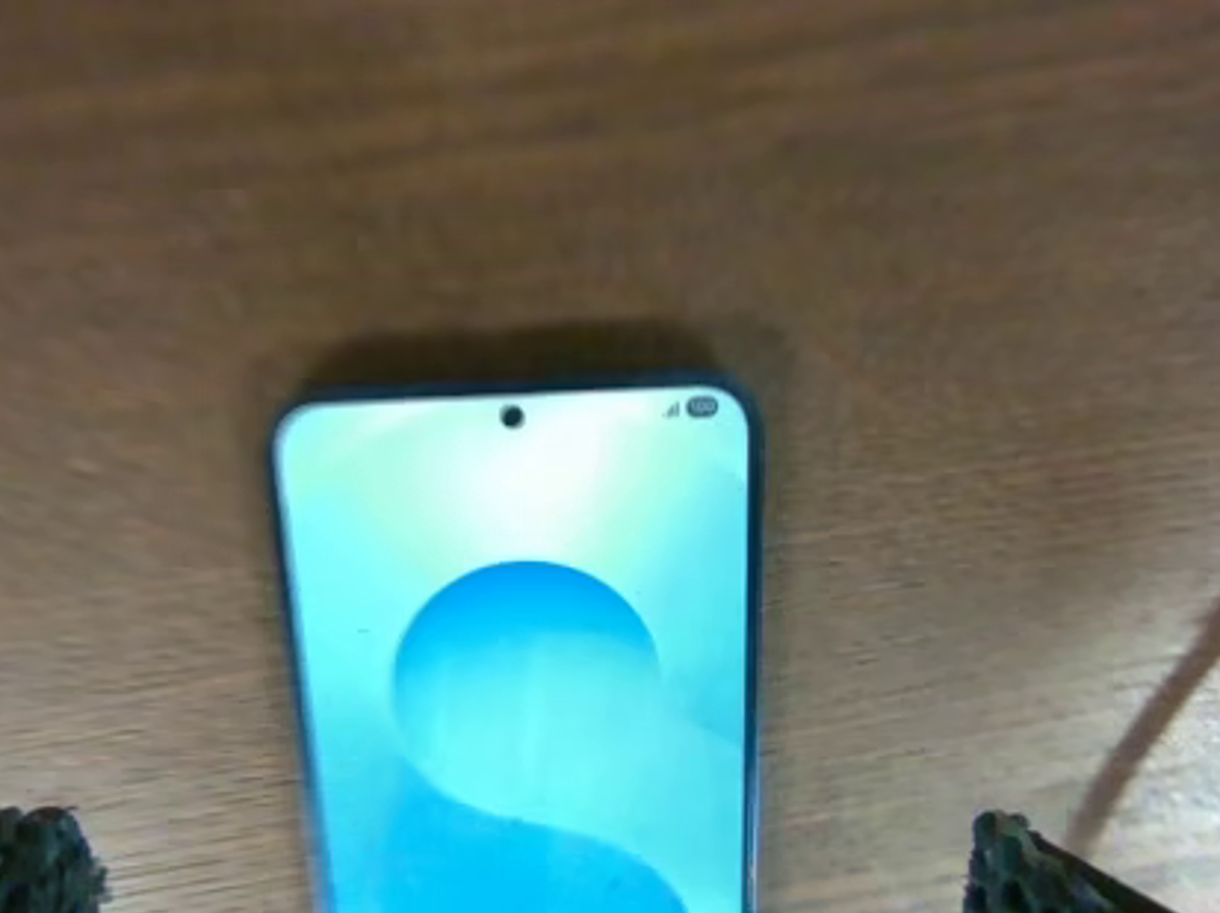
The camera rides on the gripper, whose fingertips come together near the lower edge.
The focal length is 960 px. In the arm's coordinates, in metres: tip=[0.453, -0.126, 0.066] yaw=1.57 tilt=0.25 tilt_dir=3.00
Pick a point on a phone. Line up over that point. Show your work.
Phone: at (518, 527)
Spot straight below the gripper: (529, 656)
Error right in the picture ≈ -0.002 m
Error up in the picture ≈ 0.022 m
Picture right, in the arm's axes = (cos(yaw), sin(yaw)) = (cos(1.57), sin(1.57)) = (0.001, 1.000)
Picture up, in the arm's axes = (-sin(yaw), cos(yaw)) = (-1.000, 0.001)
Move = error right · picture right + error up · picture up = -0.002 · (0.001, 1.000) + 0.022 · (-1.000, 0.001) = (-0.022, -0.002) m
Goal = tip + move = (0.453, -0.126) + (-0.022, -0.002) = (0.431, -0.128) m
Length of the move = √((-0.022)² + (-0.002)²) = 0.022 m
Lined up already (within 0.02 m)? 0.022 ≥ 0.02, so no
